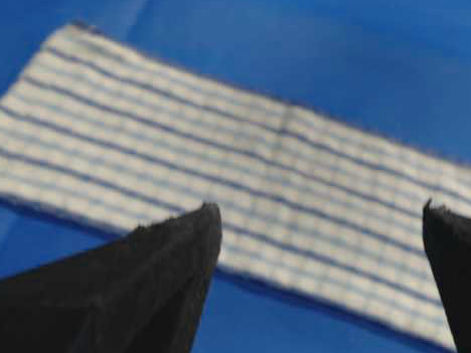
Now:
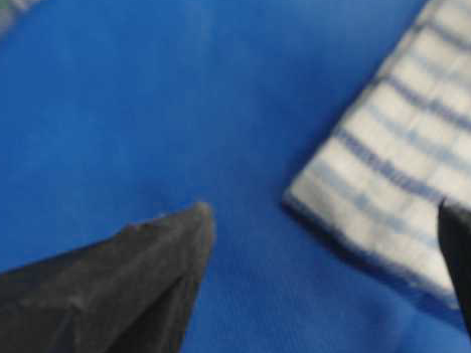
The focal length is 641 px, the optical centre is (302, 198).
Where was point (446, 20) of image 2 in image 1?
[35, 76]
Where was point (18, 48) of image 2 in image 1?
out of view
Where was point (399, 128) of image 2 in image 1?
[4, 130]
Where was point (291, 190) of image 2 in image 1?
out of view
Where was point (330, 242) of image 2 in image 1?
out of view
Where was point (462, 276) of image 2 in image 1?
on the gripper
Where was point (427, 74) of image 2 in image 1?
[22, 103]
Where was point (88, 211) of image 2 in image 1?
out of view
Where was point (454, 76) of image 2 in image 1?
[39, 103]
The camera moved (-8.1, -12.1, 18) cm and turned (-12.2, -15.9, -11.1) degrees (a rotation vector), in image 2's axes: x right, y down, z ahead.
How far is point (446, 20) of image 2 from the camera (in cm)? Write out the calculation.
Match in image 1: (35, 76)
Lens distortion: small
Without the rotation = (35, 76) rotated by (12.2, 15.9, 11.1) degrees = (256, -93)
Disparity in x = 256 - 446 = -190 px
Pixels from centre = 256 - 302 = -46 px
Depth = (focal length * move right - pixels from centre * move ahead) / disparity = (641 * (-8.1) - (-46) * 18) / (-190) = (-5192.1 - (-828)) / (-190) = -4364.1 / (-190) = 23.0 cm
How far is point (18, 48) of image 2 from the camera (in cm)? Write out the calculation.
Match in image 1: out of view, so can't triangulate
Depth by eye ~ 21.0 cm
